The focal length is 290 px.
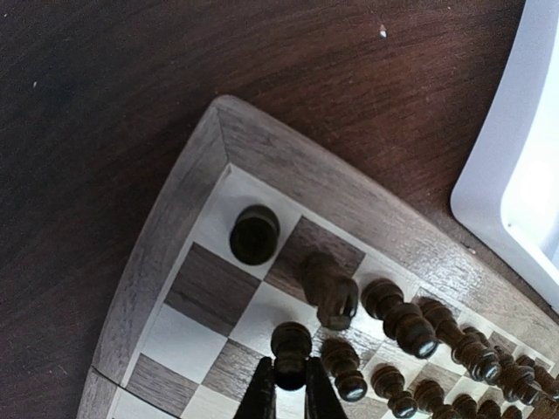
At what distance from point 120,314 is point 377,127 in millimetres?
146

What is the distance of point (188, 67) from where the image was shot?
0.408 ft

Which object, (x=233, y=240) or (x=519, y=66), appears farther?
(x=519, y=66)

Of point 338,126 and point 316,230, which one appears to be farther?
point 338,126

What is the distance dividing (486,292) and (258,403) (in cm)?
12.1

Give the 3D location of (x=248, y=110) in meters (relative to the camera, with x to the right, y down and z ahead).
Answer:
(-0.015, -0.041, 0.105)

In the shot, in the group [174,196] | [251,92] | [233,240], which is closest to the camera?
[233,240]

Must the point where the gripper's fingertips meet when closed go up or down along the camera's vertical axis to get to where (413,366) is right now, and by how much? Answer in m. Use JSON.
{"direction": "down", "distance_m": 0.019}

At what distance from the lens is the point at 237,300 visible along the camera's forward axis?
0.113 metres

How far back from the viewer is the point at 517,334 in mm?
126

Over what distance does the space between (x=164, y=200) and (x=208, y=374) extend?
0.078 m

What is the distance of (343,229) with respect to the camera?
0.112 m

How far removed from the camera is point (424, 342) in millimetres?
76

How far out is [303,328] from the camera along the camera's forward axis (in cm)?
10.7

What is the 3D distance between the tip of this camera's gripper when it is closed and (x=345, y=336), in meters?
0.034

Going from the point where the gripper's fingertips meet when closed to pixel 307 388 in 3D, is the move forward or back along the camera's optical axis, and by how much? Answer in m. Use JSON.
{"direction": "back", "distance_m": 0.019}

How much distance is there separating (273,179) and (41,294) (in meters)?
0.159

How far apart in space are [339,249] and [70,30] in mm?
192

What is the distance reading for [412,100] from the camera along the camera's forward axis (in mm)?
132

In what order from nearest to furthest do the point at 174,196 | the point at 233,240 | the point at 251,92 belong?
the point at 233,240
the point at 174,196
the point at 251,92

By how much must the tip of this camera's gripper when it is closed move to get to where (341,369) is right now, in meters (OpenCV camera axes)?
(0.020, 0.006, 0.011)

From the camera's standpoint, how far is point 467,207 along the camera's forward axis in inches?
4.81

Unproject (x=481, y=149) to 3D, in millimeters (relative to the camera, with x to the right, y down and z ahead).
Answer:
(100, -35, 126)

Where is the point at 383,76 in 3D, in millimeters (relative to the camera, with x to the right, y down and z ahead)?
(48, -71, 130)

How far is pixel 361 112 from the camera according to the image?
5.18 inches

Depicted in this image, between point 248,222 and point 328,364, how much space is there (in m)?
0.072

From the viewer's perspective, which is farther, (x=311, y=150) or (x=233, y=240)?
(x=311, y=150)
